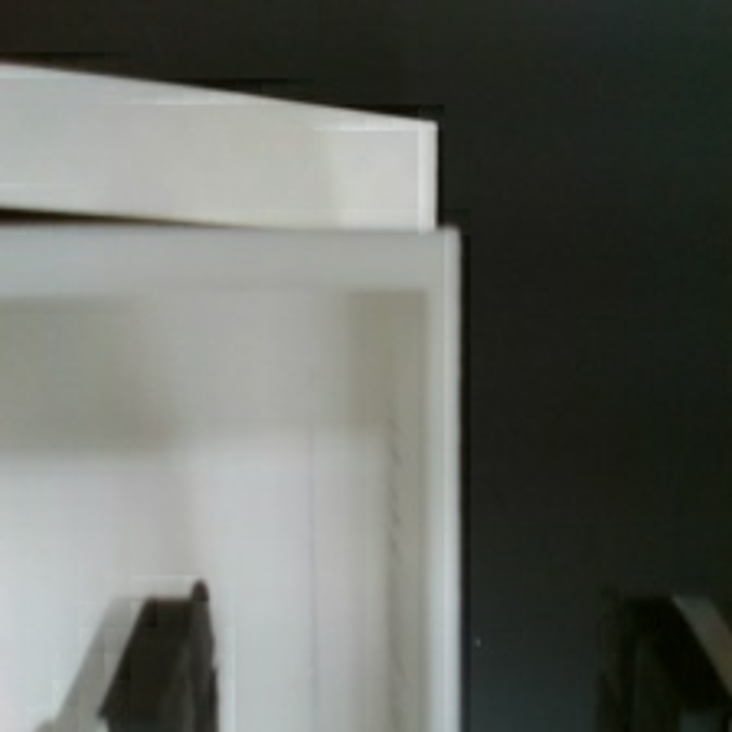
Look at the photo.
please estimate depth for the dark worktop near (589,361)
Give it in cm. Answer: 20.5
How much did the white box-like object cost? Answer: The photo doesn't show its price, so I can't tell.
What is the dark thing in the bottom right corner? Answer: A gripper finger
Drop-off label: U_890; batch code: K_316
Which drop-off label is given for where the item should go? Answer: The drop-off label is U_890.
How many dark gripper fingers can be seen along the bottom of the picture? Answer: Two gripper fingers
